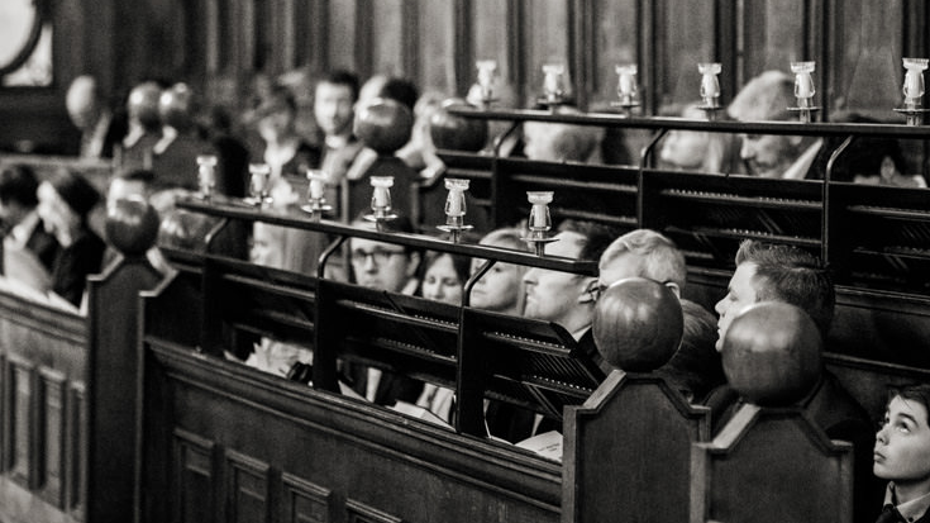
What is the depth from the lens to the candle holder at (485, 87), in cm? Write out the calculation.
Edge pixels: (488, 59), (481, 108)
True size parallel to the image plane ≈ 18.6 cm
Size in pixels = √((488 − 481)² + (108 − 59)²) = 49 px
Focal length ≈ 2030 px
Distance = focal length × true size ÷ size in pixels = 2030 × 18.6 ÷ 49 = 770.6 cm
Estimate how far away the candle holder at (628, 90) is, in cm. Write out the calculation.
Edge pixels: (625, 63), (629, 111)
True size parallel to the image plane ≈ 16.0 cm
Size in pixels = √((629 − 625)² + (111 − 63)²) = 48 px
Distance = focal length × true size ÷ size in pixels = 2030 × 16.0 ÷ 48 = 676.7 cm
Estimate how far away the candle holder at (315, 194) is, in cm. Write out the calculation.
Edge pixels: (320, 170), (315, 218)
True size parallel to the image plane ≈ 14.7 cm
Size in pixels = √((320 − 315)² + (218 − 170)²) = 48 px
Distance = focal length × true size ÷ size in pixels = 2030 × 14.7 ÷ 48 = 621.7 cm
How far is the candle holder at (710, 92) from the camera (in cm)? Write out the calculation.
Edge pixels: (709, 61), (711, 116)
True size parallel to the image plane ≈ 16.7 cm
Size in pixels = √((711 − 709)² + (116 − 61)²) = 55 px
Distance = focal length × true size ÷ size in pixels = 2030 × 16.7 ÷ 55 = 616.4 cm
